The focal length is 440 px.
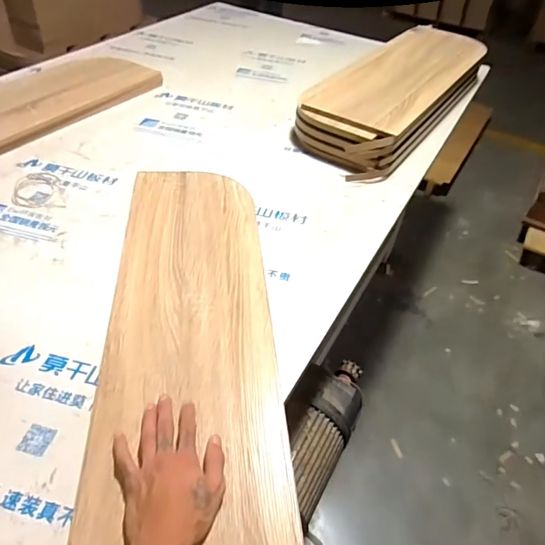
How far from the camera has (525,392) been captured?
1.586m

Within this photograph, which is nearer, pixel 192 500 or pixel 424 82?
pixel 192 500

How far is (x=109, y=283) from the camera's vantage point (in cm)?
70.0

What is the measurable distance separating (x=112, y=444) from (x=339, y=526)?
0.910 meters

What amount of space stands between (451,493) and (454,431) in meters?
0.180

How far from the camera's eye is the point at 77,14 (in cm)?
206.1

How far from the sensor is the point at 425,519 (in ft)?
4.084

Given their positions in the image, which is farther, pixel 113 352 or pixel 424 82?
pixel 424 82

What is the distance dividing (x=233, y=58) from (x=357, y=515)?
4.498 ft

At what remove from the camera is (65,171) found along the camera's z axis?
0.907 m

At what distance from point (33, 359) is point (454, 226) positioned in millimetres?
1908

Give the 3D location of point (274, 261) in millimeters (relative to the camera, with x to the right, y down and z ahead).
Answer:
(3, -20, 764)

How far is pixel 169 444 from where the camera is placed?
0.492 m

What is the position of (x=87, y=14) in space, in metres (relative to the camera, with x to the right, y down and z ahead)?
(-0.877, -1.221, 2.096)

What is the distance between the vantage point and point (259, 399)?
0.566 m

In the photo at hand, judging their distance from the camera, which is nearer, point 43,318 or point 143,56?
point 43,318

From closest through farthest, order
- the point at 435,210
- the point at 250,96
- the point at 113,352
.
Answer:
the point at 113,352
the point at 250,96
the point at 435,210

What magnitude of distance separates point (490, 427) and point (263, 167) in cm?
110.9

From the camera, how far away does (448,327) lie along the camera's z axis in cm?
172.1

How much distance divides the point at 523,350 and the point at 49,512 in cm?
169.1

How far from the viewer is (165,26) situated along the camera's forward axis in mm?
1497

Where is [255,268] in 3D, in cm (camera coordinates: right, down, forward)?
(-2.8, -0.6, 72.7)

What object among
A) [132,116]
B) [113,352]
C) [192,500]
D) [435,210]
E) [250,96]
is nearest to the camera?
[192,500]
